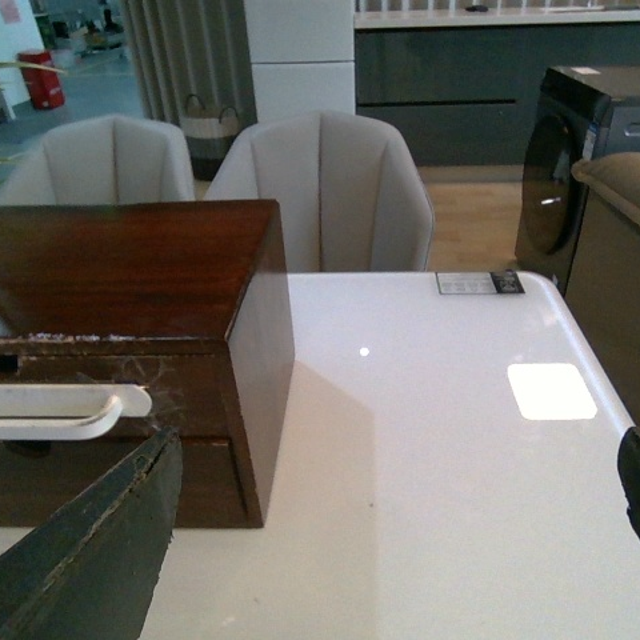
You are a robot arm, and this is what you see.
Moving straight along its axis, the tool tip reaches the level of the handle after 21.9 centimetres.
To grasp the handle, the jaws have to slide left.
